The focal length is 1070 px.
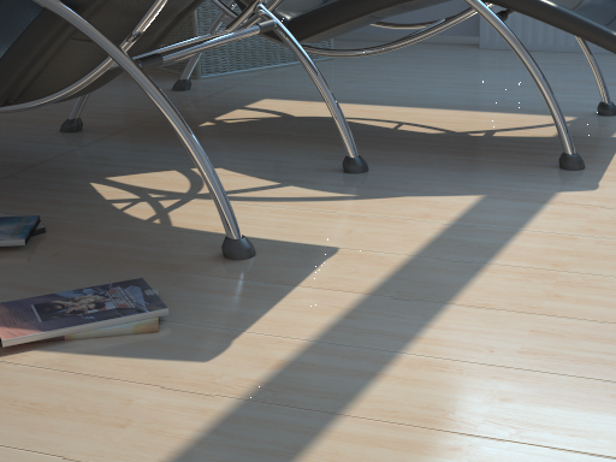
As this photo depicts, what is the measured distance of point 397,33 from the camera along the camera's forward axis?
5469 mm

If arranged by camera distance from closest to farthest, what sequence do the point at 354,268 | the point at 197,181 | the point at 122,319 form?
the point at 122,319, the point at 354,268, the point at 197,181

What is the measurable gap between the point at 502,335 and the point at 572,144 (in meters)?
1.23

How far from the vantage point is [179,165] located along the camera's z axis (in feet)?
10.6

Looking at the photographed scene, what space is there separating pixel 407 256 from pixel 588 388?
2.35ft

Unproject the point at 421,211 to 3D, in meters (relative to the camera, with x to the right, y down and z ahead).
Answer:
(0.29, -0.05, 2.73)

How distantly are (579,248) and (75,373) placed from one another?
117cm

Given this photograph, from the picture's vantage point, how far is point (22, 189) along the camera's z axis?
3.05 m

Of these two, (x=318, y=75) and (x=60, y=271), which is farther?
(x=318, y=75)

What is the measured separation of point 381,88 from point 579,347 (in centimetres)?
252

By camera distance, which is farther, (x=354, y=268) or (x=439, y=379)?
(x=354, y=268)

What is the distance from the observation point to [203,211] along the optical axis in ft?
9.17

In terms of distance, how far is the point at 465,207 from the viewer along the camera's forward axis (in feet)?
9.00

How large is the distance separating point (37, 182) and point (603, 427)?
1971mm

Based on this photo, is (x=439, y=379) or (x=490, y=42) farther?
(x=490, y=42)

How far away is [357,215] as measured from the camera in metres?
2.71

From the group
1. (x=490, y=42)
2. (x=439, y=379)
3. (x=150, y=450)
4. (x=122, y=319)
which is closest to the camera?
(x=150, y=450)

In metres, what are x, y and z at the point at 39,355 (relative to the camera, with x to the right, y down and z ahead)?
(-0.49, 0.23, 1.98)

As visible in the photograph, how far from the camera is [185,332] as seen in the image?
2054 millimetres

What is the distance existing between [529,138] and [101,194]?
4.52ft

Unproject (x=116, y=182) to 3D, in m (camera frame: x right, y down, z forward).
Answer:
(-0.54, -0.14, 3.09)

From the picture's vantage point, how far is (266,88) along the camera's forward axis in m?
4.37

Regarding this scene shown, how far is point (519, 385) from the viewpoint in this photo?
5.86 ft
